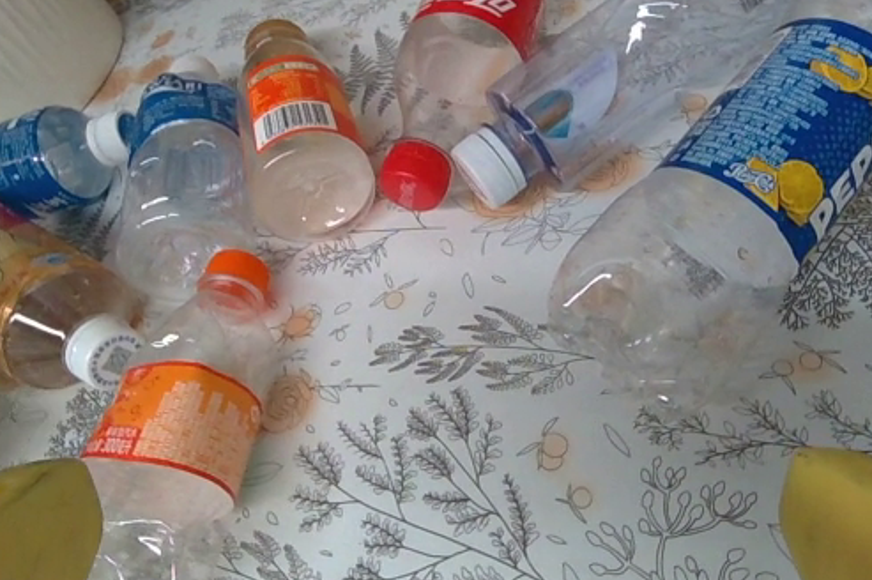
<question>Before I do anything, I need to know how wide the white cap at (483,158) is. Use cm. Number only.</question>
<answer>2.3</answer>
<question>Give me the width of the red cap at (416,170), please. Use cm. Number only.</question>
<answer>3.0</answer>
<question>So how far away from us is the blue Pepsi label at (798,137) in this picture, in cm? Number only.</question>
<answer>21.4</answer>
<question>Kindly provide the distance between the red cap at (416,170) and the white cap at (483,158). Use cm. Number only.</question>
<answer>3.0</answer>
